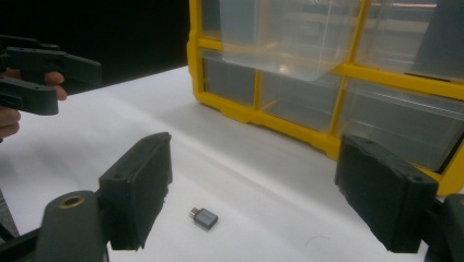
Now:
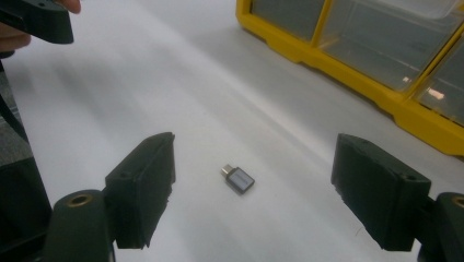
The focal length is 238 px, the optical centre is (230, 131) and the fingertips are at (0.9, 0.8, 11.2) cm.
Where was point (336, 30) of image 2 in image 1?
[272, 95]
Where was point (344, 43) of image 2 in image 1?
[280, 103]
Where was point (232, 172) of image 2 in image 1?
[198, 213]
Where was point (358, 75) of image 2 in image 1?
[293, 125]
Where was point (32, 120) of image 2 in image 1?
[16, 200]
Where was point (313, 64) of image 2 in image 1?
[259, 122]
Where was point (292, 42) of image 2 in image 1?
[240, 108]
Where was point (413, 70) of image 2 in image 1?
[330, 115]
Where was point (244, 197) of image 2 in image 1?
[210, 231]
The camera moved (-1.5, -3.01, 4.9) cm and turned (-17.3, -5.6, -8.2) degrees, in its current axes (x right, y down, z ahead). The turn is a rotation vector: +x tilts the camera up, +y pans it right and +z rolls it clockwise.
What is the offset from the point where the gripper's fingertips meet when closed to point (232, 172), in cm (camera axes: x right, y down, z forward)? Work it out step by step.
Match in image 1: (198, 213)
Lens distortion: small
Corrected for the turn = (198, 213) rotated by (17.3, 5.6, 8.2) degrees = (217, 135)
Disparity in y = 135 - 172 = -37 px
Pixels from centre = 135 - 131 = 4 px
Depth = (focal length · move down - pixels from centre · move ahead) / disparity = (238 · (-3.01) - 4 · 4.9) / (-37) = (-716.38 - 19.6) / (-37) = -735.98 / (-37) = 19.9 cm
Right of the camera = (x - centre x) · depth / focal length = (232 - 230) · 19.9 / 238 = 0.2 cm
Down from the camera = (y - centre y) · depth / focal length = (172 - 131) · 19.9 / 238 = 3.4 cm
From the fingertips = (right, down, depth) - fingertips = (0.2, 3.4, 19.9) - (0.9, 0.8, 11.2) = (-0.7, 2.6, 8.7) cm
Would closing now pinch that exact spot? no
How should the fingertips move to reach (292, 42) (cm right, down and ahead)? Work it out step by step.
Match in image 1: (240, 108)
Lens distortion: small
Corrected for the turn = (240, 108) rotated by (17.3, 5.6, 8.2) degrees = (274, 34)
Disparity in x = 274 - 292 = -18 px
Pixels from centre = 274 - 230 = 44 px
Depth = (focal length · move right - pixels from centre · move ahead) / disparity = (238 · (-1.5) - 44 · 4.9) / (-18) = (-357 - 215.6) / (-18) = -572.6 / (-18) = 31.8 cm
Right of the camera ≈ 8.3 cm
Down from the camera ≈ -12.1 cm
From the fingertips = (right, down, depth) - fingertips = (8.3, -12.1, 31.8) - (0.9, 0.8, 11.2) = (7.4, -12.9, 20.6) cm
Would closing now pinch that exact spot? no
